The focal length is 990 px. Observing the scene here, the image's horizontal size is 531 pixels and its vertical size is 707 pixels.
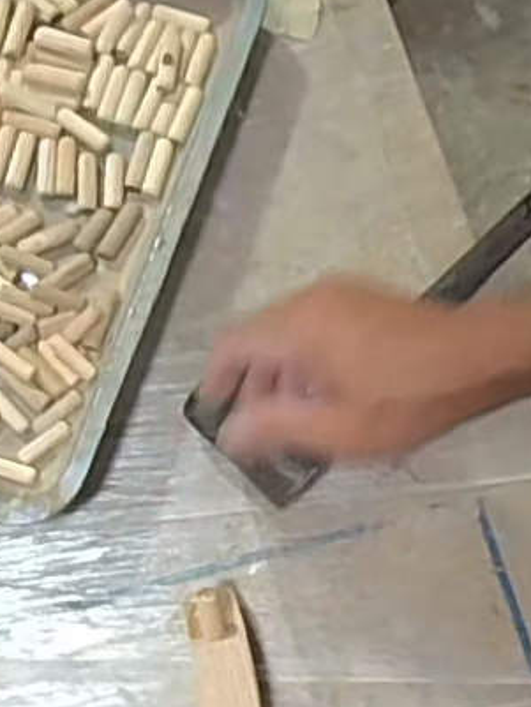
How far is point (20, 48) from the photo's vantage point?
657 mm

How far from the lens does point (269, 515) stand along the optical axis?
1.928ft

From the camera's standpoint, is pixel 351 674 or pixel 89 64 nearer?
pixel 351 674

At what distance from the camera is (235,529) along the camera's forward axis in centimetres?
58.3

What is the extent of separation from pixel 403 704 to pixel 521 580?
10.2 centimetres

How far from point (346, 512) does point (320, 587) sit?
0.05 m

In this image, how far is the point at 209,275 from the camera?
627 millimetres

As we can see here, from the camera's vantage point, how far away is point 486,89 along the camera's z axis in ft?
5.16

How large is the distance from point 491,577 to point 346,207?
0.820 feet

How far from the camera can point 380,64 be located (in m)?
0.69

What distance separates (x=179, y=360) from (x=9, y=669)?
0.692 ft

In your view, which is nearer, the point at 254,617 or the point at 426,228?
the point at 254,617

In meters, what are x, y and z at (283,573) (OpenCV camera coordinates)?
(0.010, 0.131, 0.577)

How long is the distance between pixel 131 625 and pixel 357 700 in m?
0.14

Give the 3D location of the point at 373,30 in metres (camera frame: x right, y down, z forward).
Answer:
(0.071, -0.215, 0.700)

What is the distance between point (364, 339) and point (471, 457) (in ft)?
0.59

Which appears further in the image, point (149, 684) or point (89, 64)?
point (89, 64)

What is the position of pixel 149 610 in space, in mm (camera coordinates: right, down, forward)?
(-68, 151, 563)

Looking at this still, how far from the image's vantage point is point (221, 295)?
2.040 ft

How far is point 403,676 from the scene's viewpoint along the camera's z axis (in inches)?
22.05

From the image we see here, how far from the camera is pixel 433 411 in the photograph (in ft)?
1.50
